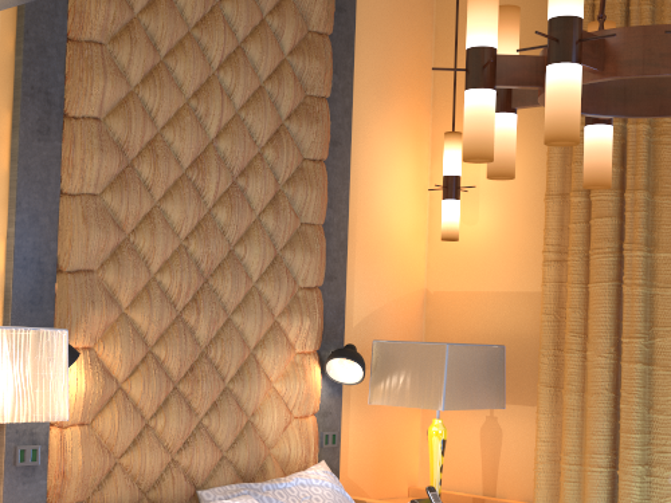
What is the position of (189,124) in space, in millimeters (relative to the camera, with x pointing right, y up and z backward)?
(-596, 522, -4858)

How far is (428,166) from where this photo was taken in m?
6.29

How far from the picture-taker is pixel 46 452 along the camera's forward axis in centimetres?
432

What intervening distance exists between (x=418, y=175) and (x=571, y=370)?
4.47ft

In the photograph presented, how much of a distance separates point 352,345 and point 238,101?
126 cm

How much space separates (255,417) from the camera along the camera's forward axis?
16.9 ft

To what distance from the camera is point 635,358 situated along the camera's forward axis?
17.3 feet

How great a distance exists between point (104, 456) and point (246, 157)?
4.72 feet

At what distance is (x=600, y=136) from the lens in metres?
3.91

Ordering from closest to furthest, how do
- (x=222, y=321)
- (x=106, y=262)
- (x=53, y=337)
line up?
(x=53, y=337), (x=106, y=262), (x=222, y=321)

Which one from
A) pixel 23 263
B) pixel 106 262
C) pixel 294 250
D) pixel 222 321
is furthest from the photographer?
pixel 294 250

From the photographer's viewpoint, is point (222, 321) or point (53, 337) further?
point (222, 321)

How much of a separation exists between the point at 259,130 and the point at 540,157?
1.48 meters

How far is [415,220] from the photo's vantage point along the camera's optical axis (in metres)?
6.19

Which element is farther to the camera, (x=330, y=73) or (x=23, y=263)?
(x=330, y=73)

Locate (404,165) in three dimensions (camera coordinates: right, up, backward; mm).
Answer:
(344, 434, -6131)

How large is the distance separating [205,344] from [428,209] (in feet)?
5.86

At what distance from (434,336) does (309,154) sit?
1304mm

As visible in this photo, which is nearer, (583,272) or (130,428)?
(130,428)

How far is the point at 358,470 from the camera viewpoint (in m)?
5.80

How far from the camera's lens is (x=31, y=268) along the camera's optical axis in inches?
169

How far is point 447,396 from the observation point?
17.4 ft

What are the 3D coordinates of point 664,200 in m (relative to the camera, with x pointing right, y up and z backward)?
(1.40, 0.21, -5.29)
